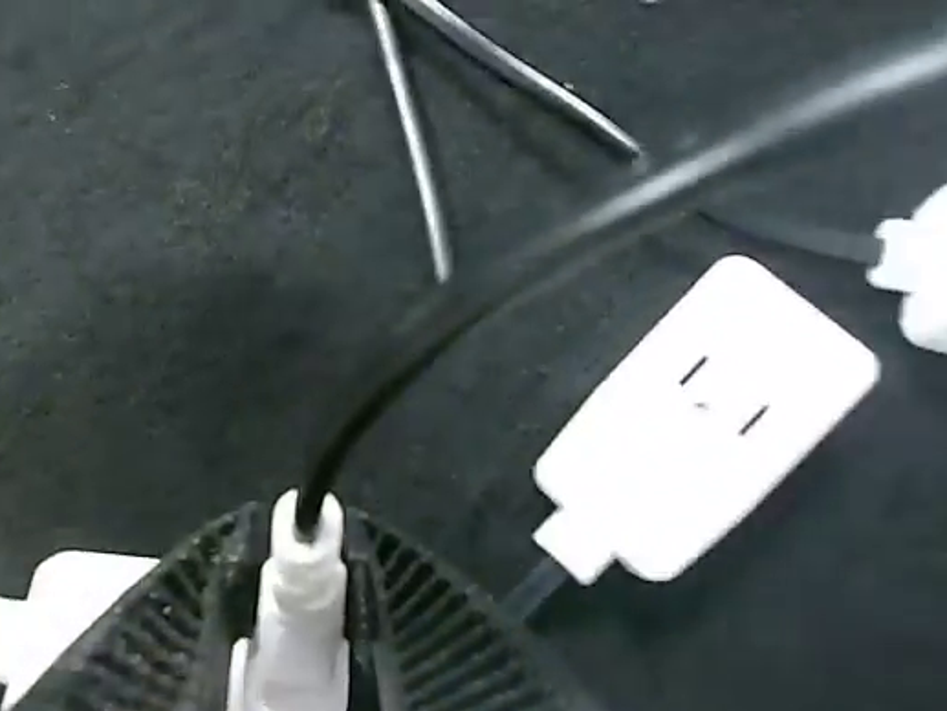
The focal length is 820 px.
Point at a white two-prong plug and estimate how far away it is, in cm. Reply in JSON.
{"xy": [288, 645], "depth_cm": 12.1}
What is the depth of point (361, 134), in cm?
16.6
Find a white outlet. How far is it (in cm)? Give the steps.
Position in the image: (706, 442)
Edges: (564, 566), (813, 305)
Apparent span = √((813 − 564)² + (566 − 305)²) = 361 px
Actual span ≈ 6.3 cm
Depth = focal length × actual span / apparent span = 820 × 6.3 / 361 = 14.3 cm
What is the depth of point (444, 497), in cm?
15.2
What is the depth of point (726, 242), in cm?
15.4
